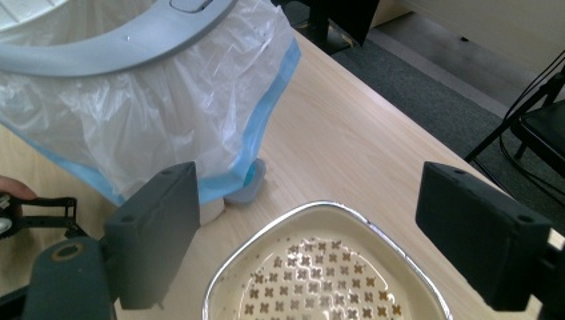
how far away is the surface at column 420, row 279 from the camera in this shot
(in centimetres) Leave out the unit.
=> 20
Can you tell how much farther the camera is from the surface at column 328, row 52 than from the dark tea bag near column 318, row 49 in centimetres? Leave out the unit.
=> Not in this picture.
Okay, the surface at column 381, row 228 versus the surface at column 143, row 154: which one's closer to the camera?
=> surface at column 143, row 154
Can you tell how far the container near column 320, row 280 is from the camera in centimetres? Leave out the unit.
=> 22
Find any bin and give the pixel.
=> column 133, row 100
